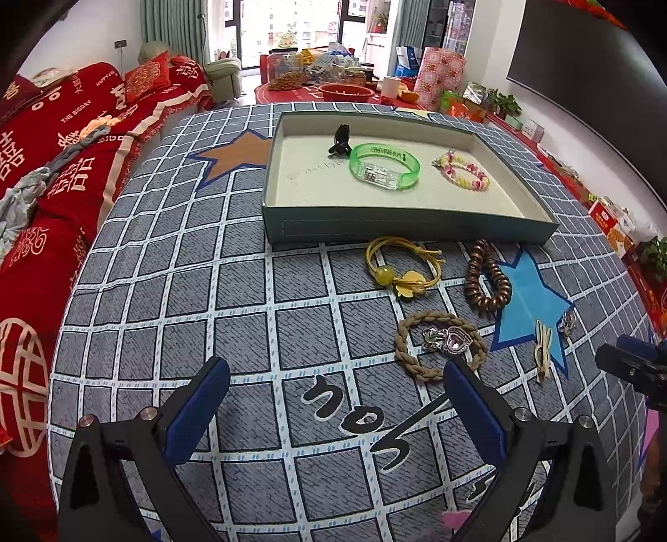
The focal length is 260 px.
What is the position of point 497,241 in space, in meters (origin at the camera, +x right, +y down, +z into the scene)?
(0.152, -0.041, 0.206)

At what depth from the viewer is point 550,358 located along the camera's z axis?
0.145 m

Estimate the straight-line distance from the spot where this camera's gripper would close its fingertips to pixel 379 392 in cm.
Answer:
3.4

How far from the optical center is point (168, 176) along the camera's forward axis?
24.3 cm

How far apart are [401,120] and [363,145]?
0.103 meters

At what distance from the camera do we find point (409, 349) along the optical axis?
147 millimetres

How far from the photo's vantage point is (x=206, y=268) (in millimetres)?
170

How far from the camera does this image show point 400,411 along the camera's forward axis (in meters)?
0.126

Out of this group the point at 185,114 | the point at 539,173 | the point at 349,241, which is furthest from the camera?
the point at 185,114

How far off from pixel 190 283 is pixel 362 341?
12.5 centimetres

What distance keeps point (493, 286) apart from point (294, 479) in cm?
19.3

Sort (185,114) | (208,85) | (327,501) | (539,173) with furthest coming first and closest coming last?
1. (208,85)
2. (185,114)
3. (539,173)
4. (327,501)

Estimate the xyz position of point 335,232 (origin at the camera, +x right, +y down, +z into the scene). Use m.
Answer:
(0.000, -0.037, 0.181)

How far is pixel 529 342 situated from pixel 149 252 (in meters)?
0.316

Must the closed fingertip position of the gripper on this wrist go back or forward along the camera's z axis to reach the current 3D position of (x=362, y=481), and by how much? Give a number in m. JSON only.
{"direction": "back", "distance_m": 0.028}

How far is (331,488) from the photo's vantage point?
10.0cm

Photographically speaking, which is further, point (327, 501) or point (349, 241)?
point (349, 241)

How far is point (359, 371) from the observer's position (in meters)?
0.138

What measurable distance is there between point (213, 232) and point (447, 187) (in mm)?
237

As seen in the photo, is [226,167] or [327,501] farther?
[226,167]

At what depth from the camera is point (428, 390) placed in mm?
133

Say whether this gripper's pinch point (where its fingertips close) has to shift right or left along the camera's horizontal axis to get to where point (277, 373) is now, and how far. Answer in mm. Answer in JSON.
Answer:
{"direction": "left", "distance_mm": 32}

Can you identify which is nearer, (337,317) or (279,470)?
(279,470)

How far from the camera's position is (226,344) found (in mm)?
140

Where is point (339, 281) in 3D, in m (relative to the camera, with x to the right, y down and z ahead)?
(0.002, -0.002, 0.171)

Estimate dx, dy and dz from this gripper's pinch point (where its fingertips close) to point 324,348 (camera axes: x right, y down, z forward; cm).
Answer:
(-0.6, 0.1, 1.3)
